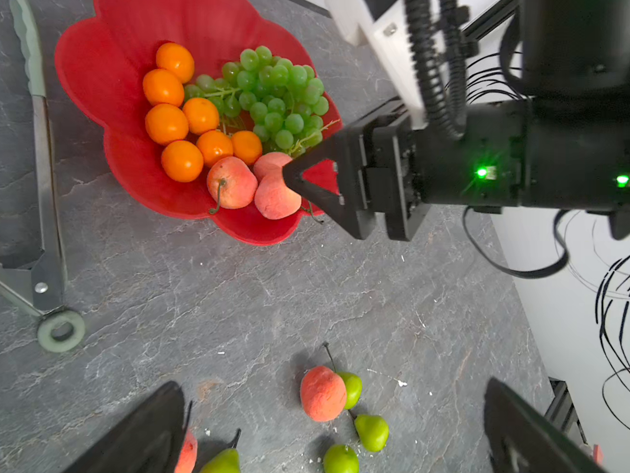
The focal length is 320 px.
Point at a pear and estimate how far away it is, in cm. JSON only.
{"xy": [372, 428], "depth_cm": 31.7}
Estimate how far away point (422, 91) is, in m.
0.130
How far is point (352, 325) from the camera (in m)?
0.369
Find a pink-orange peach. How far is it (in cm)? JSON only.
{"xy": [321, 385], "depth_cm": 28.2}
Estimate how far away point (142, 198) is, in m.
0.215
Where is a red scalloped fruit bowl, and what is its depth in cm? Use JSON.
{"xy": [151, 10], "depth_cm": 28.6}
